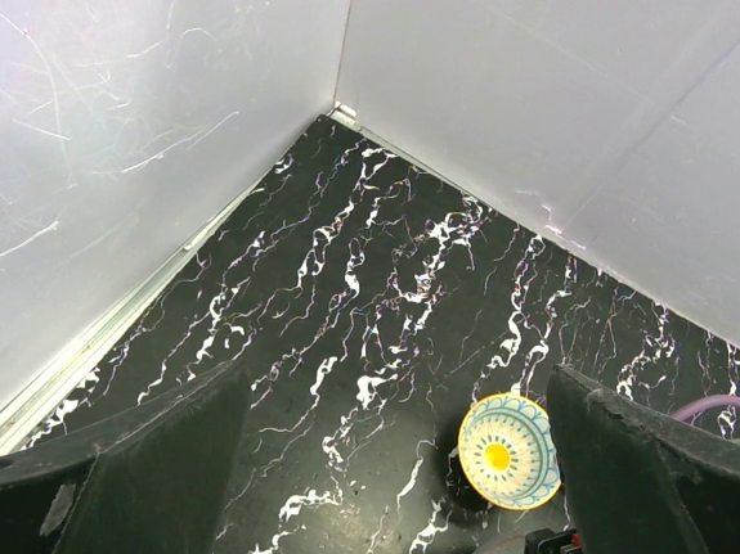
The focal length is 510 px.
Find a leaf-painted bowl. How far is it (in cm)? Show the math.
Pixel: (505, 442)
Opposite edges: (495, 394), (518, 509)
Apparent size = sqrt((518 - 495)^2 + (509 - 394)^2) = 117 px
Actual size ≈ 12.4 cm
Distance from the camera = focal length * actual size / apparent size = 510 * 12.4 / 117 = 54.1 cm
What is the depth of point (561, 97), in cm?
61.3
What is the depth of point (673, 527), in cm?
7.8
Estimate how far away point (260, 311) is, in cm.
58.8
